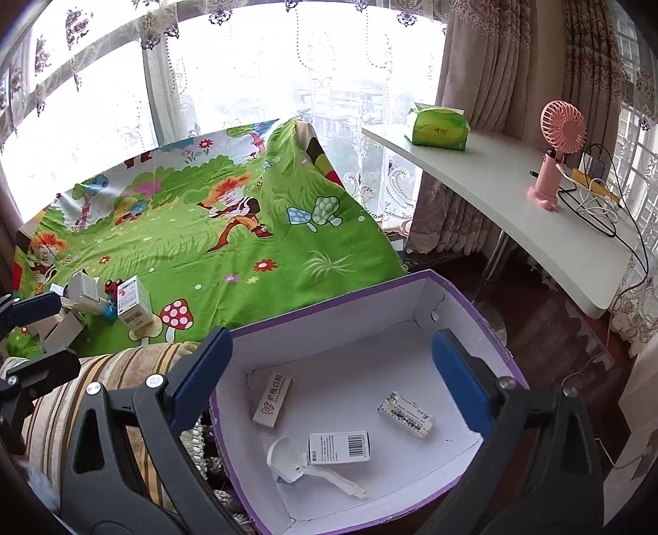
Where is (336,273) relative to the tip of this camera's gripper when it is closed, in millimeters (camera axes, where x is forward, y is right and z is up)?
(208, 3, 13)

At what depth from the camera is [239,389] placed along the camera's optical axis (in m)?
0.28

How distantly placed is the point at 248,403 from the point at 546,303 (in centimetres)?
151.9

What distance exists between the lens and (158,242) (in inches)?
16.54

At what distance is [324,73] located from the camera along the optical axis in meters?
0.62

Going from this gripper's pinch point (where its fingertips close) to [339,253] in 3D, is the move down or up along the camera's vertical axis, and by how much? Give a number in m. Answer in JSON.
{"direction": "up", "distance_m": 0.040}

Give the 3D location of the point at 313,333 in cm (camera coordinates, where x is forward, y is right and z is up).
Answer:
(32.3, -2.6, -10.2)

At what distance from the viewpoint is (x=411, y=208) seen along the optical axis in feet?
3.47

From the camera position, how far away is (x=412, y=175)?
0.97 m

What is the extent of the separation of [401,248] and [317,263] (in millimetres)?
912

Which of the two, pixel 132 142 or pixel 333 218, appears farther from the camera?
pixel 132 142

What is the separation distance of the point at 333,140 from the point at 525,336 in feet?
3.98

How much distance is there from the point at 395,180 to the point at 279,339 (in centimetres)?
85.4

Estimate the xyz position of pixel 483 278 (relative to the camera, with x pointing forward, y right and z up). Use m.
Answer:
(0.736, 0.498, -0.076)

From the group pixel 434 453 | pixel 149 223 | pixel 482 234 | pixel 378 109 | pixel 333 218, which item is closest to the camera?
pixel 434 453

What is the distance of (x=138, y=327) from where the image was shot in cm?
26.6

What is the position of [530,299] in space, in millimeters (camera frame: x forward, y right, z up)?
(1078, 1093, -241)

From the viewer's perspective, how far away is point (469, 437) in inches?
9.52

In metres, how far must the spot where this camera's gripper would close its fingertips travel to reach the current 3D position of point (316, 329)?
0.20

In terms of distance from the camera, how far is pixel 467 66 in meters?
0.54

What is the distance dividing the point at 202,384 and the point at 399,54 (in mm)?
895

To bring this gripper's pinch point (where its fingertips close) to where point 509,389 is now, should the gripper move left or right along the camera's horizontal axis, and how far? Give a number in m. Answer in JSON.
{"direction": "right", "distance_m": 0.056}

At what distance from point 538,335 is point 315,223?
4.094 ft

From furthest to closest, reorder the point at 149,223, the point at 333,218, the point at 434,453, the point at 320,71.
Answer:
the point at 320,71 → the point at 149,223 → the point at 333,218 → the point at 434,453

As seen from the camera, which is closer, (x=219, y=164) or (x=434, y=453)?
(x=434, y=453)

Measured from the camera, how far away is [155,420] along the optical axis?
0.05m

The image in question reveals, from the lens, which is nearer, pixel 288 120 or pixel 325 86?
pixel 288 120
